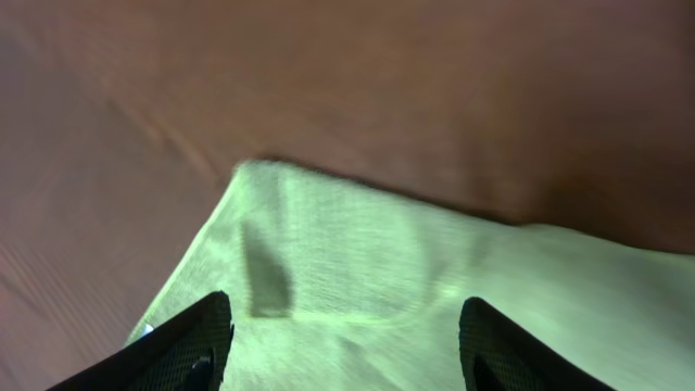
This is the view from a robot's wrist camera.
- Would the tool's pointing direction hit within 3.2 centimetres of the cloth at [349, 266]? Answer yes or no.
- no
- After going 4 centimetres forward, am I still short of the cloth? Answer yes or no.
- yes
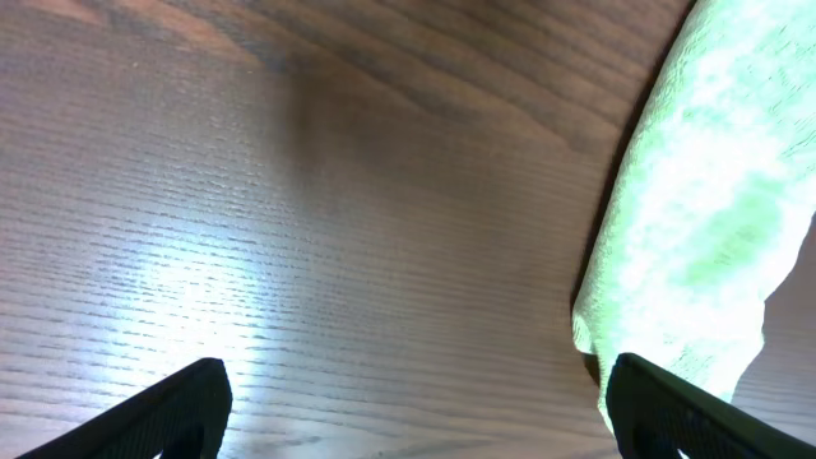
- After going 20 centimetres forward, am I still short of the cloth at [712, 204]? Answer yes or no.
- no
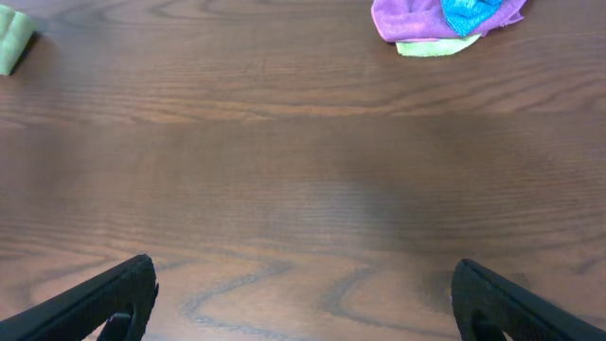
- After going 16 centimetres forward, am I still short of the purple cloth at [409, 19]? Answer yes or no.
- yes
